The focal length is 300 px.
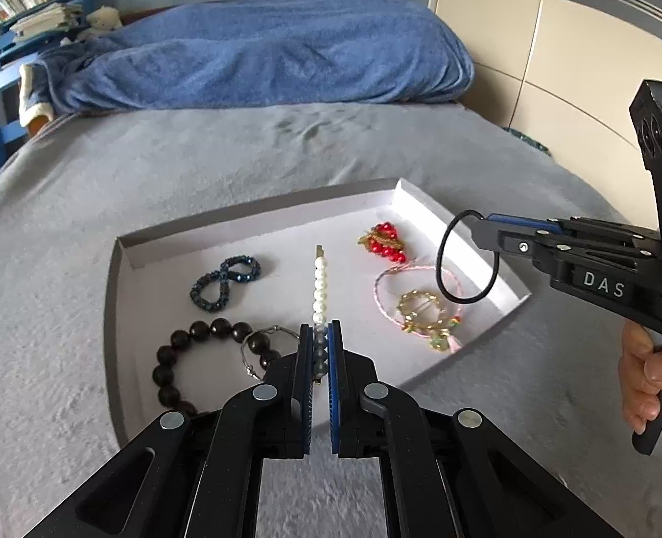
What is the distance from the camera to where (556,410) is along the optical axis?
0.17m

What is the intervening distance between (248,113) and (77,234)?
1.503 ft

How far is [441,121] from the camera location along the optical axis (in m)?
0.69

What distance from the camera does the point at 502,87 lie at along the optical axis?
1135mm

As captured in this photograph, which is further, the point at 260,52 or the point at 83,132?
the point at 260,52

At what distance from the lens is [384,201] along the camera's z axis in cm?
32.4

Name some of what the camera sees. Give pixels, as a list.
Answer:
- pearl hair clip (319,286)

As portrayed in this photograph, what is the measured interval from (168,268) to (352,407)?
0.22 meters

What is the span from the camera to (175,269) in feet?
0.76

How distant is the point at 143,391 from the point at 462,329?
23.3 centimetres

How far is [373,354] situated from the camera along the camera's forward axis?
0.20 m

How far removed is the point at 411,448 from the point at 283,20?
3.427 ft

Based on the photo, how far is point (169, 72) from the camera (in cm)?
57.2

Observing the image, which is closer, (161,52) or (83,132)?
(83,132)

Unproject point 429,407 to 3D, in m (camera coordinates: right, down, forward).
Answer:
(0.064, 0.090, 0.174)

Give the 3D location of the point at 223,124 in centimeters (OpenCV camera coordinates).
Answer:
(-20.5, -27.5, 50.2)

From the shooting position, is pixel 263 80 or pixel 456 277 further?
pixel 263 80

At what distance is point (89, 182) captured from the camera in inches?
12.64
